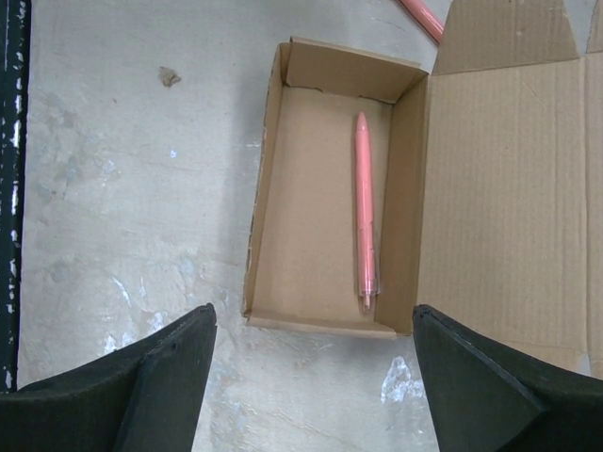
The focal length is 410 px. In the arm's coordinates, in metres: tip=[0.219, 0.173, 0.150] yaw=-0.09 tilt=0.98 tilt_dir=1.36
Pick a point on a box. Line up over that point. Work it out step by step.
Box: at (538, 202)
Going straight down, the gripper lands at: (282, 299)
Offset right in the image ≈ 0.139 m
Offset up in the image ≈ 0.055 m
Image right, in the arm's axes = (cos(yaw), sin(yaw)) = (cos(-0.09), sin(-0.09)) = (0.996, -0.090)
Image up, in the arm's axes = (-sin(yaw), cos(yaw)) = (0.090, 0.996)
Move = offset right · image right + offset up · image up = 0.139 · (0.996, -0.090) + 0.055 · (0.090, 0.996) = (0.143, 0.042) m
Target = tip + move = (0.219, 0.173) + (0.143, 0.042) = (0.362, 0.215) m
Length of the move = √(0.143² + 0.042²) = 0.149 m
Lined up already (within 0.02 m)? 0.149 ≥ 0.02, so no
